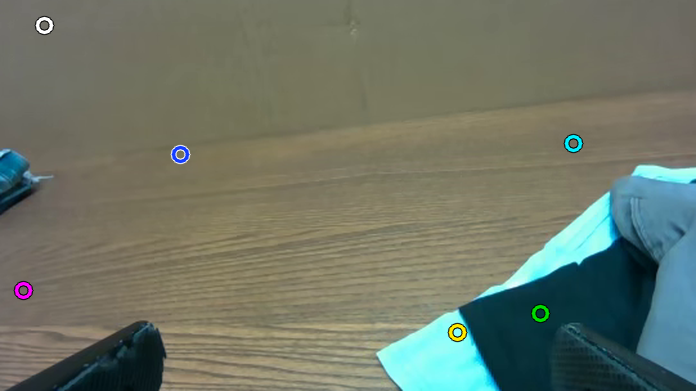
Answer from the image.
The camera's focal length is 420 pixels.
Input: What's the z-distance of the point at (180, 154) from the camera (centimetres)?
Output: 67.0
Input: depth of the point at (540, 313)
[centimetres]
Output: 27.7
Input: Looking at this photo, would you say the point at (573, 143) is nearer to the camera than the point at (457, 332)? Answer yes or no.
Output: No.
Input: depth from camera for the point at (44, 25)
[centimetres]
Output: 61.4
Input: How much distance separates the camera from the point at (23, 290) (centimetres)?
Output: 43.8
